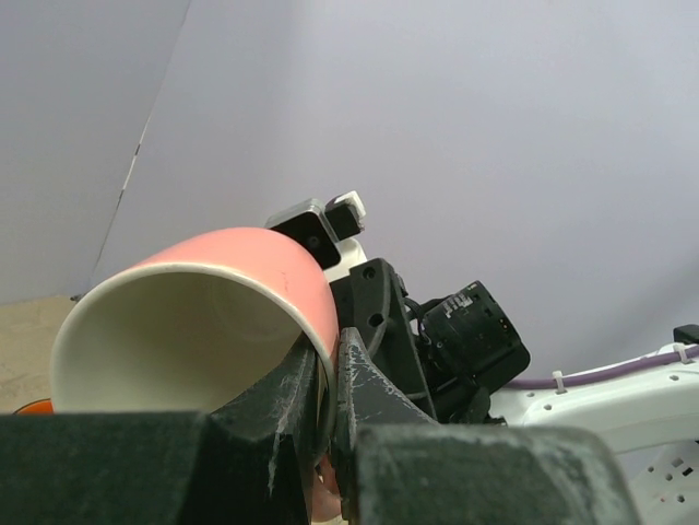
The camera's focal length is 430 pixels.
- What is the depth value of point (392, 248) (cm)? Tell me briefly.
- The scene depth at point (392, 248) is 66.6 cm.
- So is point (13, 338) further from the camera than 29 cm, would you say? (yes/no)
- yes
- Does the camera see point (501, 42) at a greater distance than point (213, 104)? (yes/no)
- no
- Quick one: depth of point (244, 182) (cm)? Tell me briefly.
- The distance from the camera to point (244, 182) is 71.9 cm.
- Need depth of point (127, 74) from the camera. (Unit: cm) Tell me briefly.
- The z-distance from the camera to point (127, 74) is 67.7 cm.
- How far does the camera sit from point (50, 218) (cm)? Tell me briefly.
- The scene depth at point (50, 218) is 66.7 cm.
